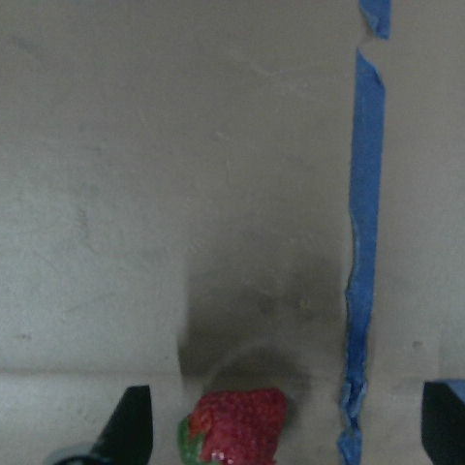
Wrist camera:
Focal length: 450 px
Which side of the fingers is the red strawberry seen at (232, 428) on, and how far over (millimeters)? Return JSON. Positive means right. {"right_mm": -18}
